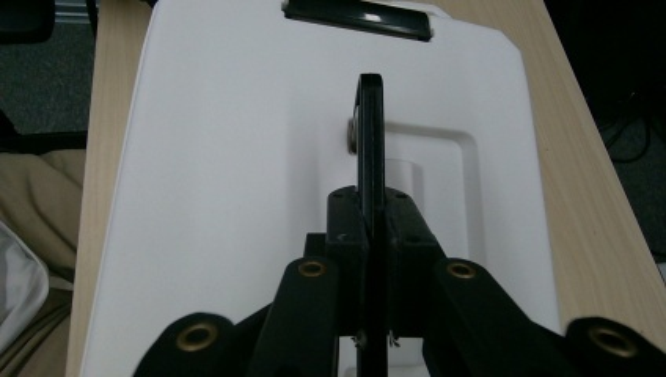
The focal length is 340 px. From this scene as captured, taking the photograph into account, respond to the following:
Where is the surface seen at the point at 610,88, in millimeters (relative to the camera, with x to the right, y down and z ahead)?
(1036, -372, 1264)

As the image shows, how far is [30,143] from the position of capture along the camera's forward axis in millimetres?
484

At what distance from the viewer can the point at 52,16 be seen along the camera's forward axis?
0.38 m

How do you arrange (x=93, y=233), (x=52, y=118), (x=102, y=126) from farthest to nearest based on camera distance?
(x=52, y=118)
(x=102, y=126)
(x=93, y=233)

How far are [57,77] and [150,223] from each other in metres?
1.24

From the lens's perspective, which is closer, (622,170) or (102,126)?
(102,126)

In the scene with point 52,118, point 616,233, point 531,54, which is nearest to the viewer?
point 616,233

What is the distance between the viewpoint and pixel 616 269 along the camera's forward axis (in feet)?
1.26

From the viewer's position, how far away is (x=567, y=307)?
14.14 inches

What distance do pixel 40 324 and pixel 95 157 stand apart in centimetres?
19.1

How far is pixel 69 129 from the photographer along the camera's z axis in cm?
96.6

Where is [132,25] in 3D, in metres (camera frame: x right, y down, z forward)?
(-0.228, -0.186, 0.387)

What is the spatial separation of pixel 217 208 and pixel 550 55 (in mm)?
539

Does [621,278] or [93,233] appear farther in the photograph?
[621,278]

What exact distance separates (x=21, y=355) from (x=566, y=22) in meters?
1.56

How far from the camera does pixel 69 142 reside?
48.6 centimetres

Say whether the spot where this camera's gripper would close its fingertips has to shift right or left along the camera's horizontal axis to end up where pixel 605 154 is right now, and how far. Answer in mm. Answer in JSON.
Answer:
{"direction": "right", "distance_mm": 345}

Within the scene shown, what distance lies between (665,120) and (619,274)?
5.171ft

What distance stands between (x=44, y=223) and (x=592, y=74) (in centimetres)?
156.9

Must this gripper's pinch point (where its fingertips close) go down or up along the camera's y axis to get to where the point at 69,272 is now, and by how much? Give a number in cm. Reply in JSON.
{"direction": "down", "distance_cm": 8.9}

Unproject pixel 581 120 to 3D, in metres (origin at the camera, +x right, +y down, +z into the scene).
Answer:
(0.331, -0.091, 0.449)

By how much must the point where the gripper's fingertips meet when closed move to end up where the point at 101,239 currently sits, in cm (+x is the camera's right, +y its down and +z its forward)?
(-22.0, 4.0, 19.8)

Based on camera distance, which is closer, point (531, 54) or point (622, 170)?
point (531, 54)

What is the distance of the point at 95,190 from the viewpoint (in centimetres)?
32.3

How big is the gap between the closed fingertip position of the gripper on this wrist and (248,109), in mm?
56

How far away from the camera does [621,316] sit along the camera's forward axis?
1.199 ft

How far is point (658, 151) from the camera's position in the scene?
1408 millimetres
